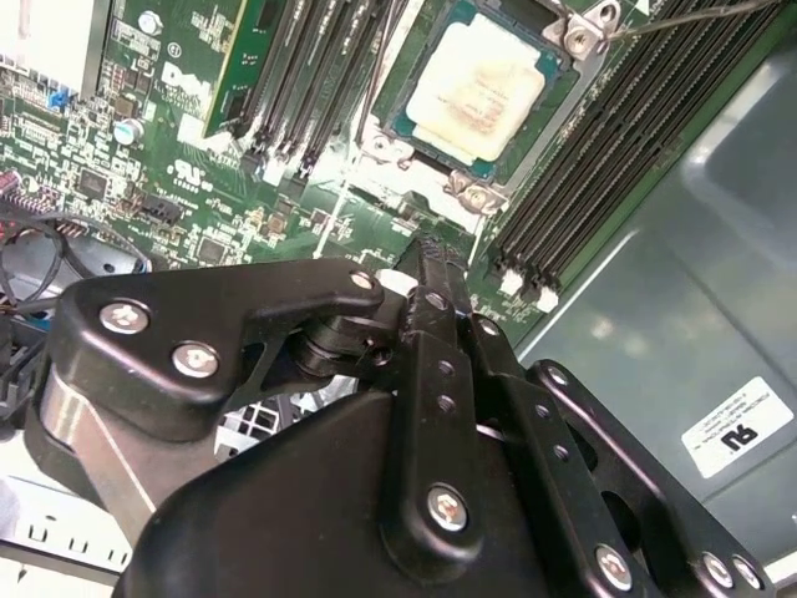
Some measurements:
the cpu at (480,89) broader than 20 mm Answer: yes
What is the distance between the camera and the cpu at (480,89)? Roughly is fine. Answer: 19 cm
